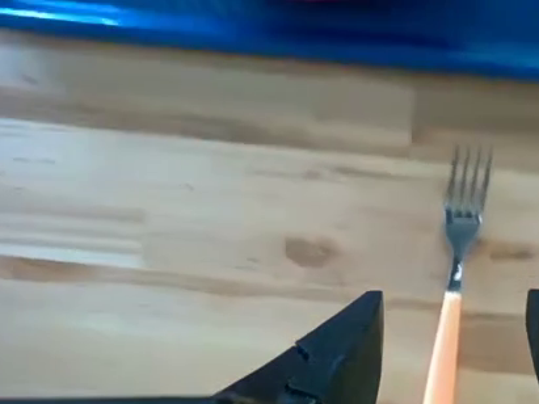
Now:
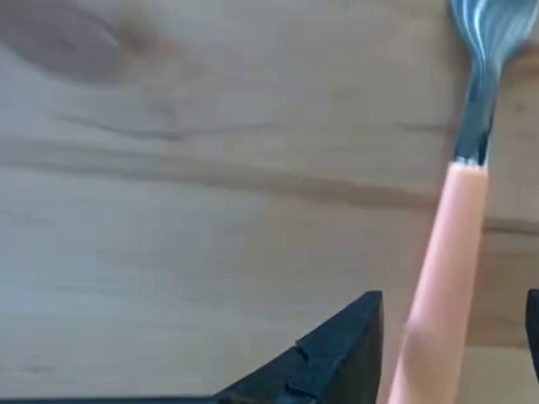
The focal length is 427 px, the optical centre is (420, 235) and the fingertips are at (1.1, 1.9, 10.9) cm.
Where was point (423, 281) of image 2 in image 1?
[436, 345]
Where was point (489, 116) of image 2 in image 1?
[461, 271]
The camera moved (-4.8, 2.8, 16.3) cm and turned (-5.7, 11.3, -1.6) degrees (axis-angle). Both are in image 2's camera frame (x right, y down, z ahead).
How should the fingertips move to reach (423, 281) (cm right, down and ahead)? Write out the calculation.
Match in image 1: (436, 345)
Lens distortion: small
Corrected for the turn = (436, 345) rotated by (5.7, -11.3, 1.6) degrees = (349, 301)
Parallax in x = 349 - 423 = -74 px
Pixels from centre = 349 - 420 = -71 px
Depth = (focal length * move right - pixels from centre * move ahead) / parallax = (427 * (-4.8) - (-71) * 16.3) / (-74) = (-2049.6 - (-1157.3)) / (-74) = -892.3 / (-74) = 12.1 cm
Right of the camera = (x - centre x) * depth / focal length = (423 - 420) * 12.1 / 427 = 0.1 cm
Down from the camera = (y - centre y) * depth / focal length = (281 - 235) * 12.1 / 427 = 1.3 cm
Offset = (right, down, depth) - fingertips = (0.1, 1.3, 12.1) - (1.1, 1.9, 10.9) = (-1.0, -0.6, 1.2) cm
Between the fingers? maybe
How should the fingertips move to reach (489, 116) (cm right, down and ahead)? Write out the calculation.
Match in image 1: (461, 271)
Lens distortion: small
Corrected for the turn = (461, 271) rotated by (5.7, -11.3, 1.6) degrees = (376, 228)
Parallax in x = 376 - 489 = -113 px
Pixels from centre = 376 - 420 = -44 px
Depth = (focal length * move right - pixels from centre * move ahead) / parallax = (427 * (-4.8) - (-44) * 16.3) / (-113) = (-2049.6 - (-717.2)) / (-113) = -1332.4 / (-113) = 11.8 cm
Right of the camera = (x - centre x) * depth / focal length = (489 - 420) * 11.8 / 427 = 1.9 cm
Down from the camera = (y - centre y) * depth / focal length = (116 - 235) * 11.8 / 427 = -3.3 cm
Offset = (right, down, depth) - fingertips = (1.9, -3.3, 11.8) - (1.1, 1.9, 10.9) = (0.8, -5.2, 0.9) cm
Between the fingers? no
